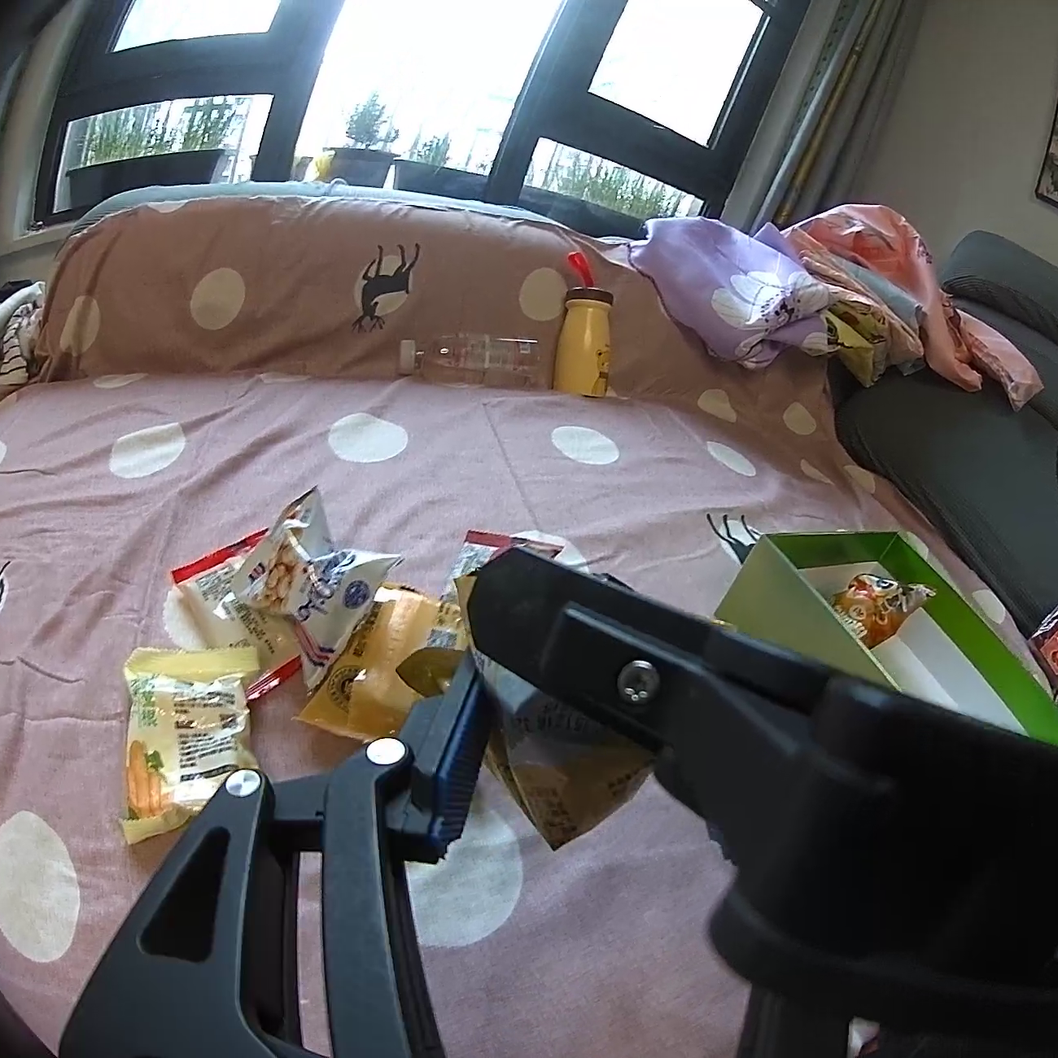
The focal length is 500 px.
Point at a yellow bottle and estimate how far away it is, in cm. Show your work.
Position in the image: (583, 347)
Endpoints: (558, 337), (609, 342)
Apparent size = √((609 − 558)² + (342 − 337)²) = 51 px
Physical size ≈ 6.4 cm
Depth = focal length × physical size ÷ apparent size = 500 × 6.4 ÷ 51 = 62.7 cm
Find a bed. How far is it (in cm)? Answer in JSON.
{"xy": [187, 489], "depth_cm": 25.0}
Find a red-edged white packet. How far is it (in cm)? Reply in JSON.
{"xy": [220, 603], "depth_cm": 20.2}
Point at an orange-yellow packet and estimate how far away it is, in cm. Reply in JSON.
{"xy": [374, 668], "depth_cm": 19.6}
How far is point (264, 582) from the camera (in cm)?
19.1
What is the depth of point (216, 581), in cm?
21.2
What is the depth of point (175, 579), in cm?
20.2
